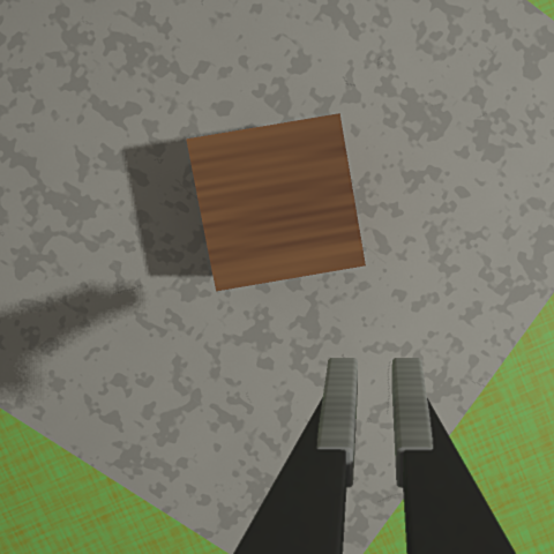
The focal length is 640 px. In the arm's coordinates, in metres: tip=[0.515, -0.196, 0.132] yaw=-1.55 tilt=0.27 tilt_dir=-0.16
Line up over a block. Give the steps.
Block: at (276, 202)
Spot straight below the gripper: (358, 292)
Error right in the picture ≈ -0.028 m
Error up in the picture ≈ 0.037 m
Picture right, in the arm's axes = (cos(yaw), sin(yaw)) = (cos(-1.55), sin(-1.55)) = (0.021, -1.000)
Picture up, in the arm's axes = (-sin(yaw), cos(yaw)) = (1.000, 0.021)
Move = error right × picture right + error up × picture up = -0.028 × (0.021, -1.000) + 0.037 × (1.000, 0.021) = (0.036, 0.029) m
New position = tip + move = (0.515, -0.196) + (0.036, 0.029) = (0.551, -0.167) m
Length of the move = √(0.036² + 0.029²) = 0.046 m
Already lined up (within 0.02 m)? 0.046 ≥ 0.02, so no
